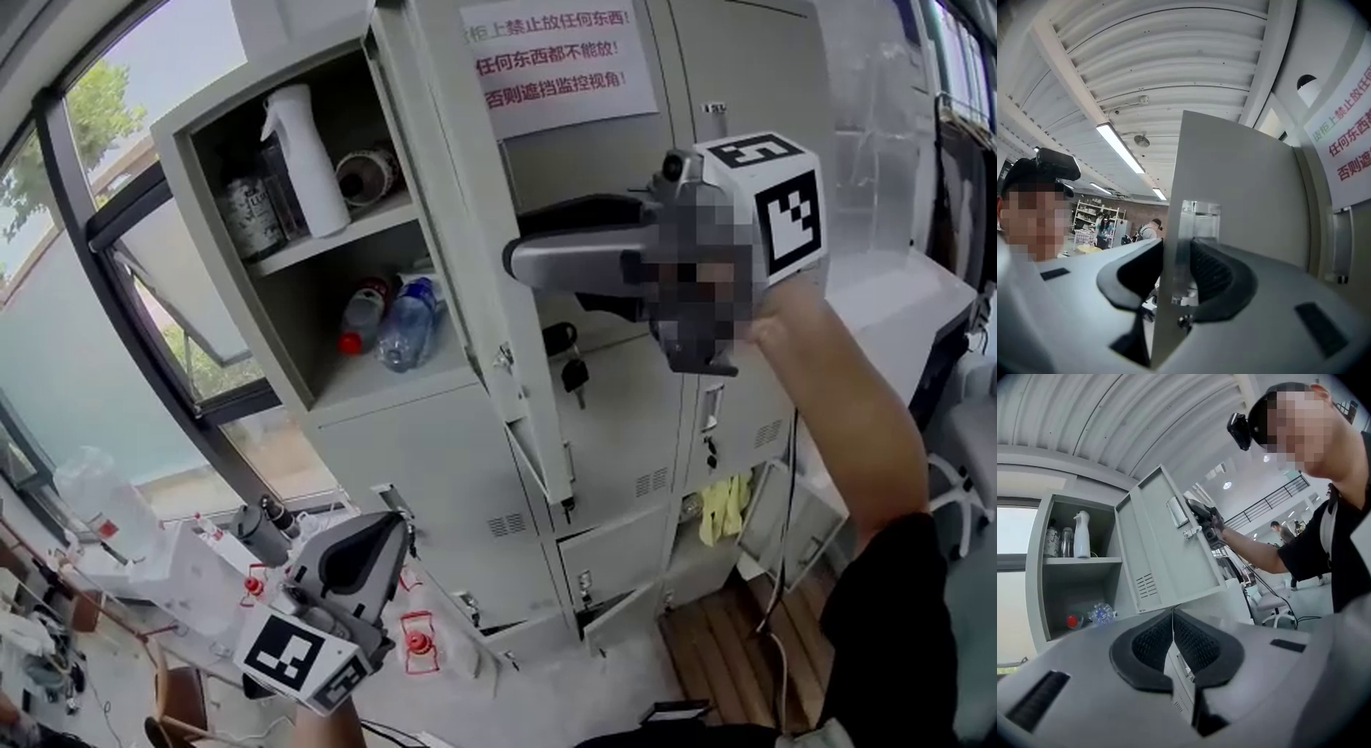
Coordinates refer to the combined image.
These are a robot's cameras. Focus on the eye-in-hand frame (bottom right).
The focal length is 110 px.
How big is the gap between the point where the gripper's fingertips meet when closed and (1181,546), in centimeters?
18.1

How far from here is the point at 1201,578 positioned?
249mm

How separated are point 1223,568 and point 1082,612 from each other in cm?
247.4

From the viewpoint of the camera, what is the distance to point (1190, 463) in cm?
121.3

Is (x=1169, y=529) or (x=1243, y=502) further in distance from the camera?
(x=1243, y=502)

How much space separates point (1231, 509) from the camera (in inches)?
247.80

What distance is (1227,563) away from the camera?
7.985 ft

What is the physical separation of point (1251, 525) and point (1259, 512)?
0.96 metres

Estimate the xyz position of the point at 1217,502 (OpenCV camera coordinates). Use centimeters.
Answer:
(214.3, -368.8, 638.7)

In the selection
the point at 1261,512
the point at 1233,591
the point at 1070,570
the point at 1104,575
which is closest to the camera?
the point at 1070,570

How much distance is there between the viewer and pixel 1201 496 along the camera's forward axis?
17.000ft

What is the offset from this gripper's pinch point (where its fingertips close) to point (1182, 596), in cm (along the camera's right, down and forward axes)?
(-0.1, 3.6, 15.3)

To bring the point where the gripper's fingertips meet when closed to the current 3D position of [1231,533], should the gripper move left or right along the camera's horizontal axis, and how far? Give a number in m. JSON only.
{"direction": "right", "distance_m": 0.166}

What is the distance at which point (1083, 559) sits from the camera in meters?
0.27

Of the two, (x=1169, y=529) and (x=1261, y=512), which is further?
(x=1261, y=512)

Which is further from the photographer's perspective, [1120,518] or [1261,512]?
[1261,512]

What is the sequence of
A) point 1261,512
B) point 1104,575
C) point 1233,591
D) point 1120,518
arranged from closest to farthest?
point 1120,518, point 1104,575, point 1233,591, point 1261,512

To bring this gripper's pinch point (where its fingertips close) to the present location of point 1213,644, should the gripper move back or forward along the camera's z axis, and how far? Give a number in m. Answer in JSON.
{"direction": "back", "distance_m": 0.048}

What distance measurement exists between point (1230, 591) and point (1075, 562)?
1.11m

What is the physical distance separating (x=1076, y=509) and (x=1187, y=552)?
0.45 meters

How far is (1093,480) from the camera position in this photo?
0.82 meters

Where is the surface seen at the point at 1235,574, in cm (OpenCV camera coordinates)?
(115.1, 30.2, 236.7)

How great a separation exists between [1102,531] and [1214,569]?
56.5cm

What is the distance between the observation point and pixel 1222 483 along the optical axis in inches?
201.03

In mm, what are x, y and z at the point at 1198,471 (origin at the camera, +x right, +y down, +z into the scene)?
(223, -1196, 1238)

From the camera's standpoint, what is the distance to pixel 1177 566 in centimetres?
27.4

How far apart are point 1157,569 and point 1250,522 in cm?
765.5
